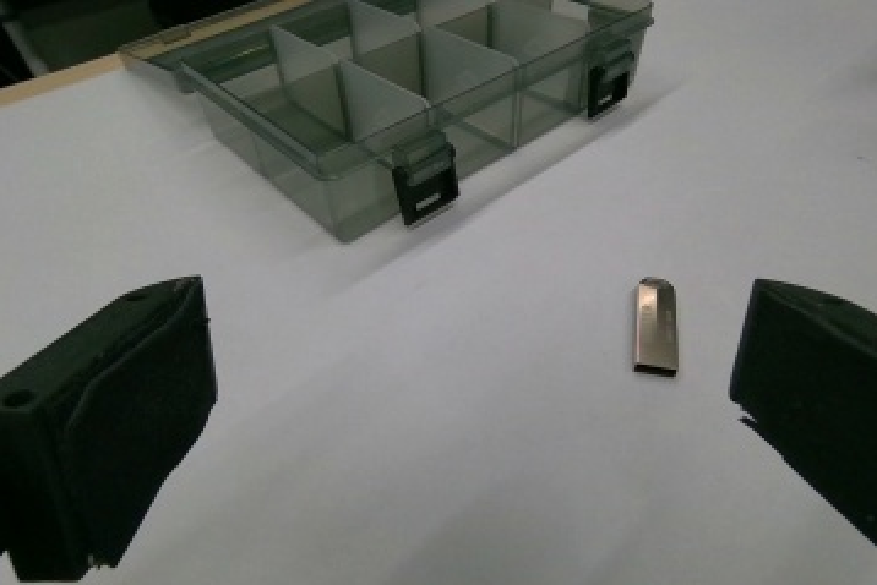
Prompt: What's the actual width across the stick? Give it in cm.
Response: In reality, the stick is 1.2 cm wide.

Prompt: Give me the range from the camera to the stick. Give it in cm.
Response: From where the picture was taken, the stick is about 17.0 cm away.

